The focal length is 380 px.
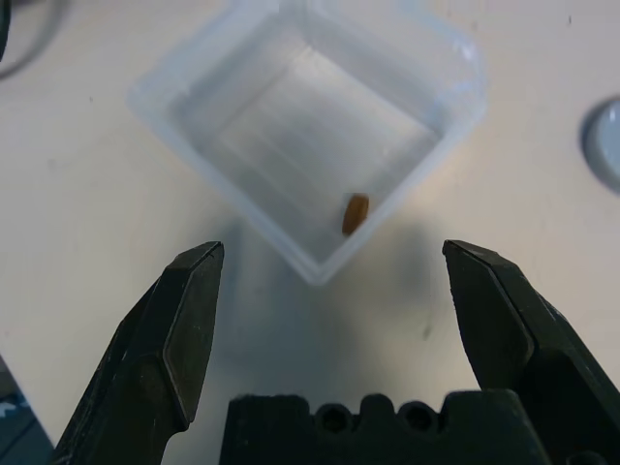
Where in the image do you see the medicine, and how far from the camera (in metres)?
(355,213), 0.167 metres

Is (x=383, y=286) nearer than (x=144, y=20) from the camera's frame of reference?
Yes

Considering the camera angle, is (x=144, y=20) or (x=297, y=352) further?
(x=144, y=20)

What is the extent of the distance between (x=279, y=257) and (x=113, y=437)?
10.8 cm

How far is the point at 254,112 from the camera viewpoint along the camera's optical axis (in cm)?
19.9

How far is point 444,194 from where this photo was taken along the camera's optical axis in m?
0.17

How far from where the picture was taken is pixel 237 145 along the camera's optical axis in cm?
19.2

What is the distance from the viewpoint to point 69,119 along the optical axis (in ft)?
0.72

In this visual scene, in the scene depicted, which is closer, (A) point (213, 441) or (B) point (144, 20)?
(A) point (213, 441)

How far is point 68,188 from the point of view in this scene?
7.92 inches

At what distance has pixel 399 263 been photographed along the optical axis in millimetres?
160

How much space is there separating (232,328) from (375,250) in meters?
0.07

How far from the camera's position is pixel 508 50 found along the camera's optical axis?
18.7 cm

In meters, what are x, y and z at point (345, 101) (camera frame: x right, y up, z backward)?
(0.021, 0.067, -0.193)

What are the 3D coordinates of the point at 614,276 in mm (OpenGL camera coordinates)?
(119, -17, -144)

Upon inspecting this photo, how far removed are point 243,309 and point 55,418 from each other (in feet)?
0.29

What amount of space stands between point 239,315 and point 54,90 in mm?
187

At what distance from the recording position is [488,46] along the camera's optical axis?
190 mm
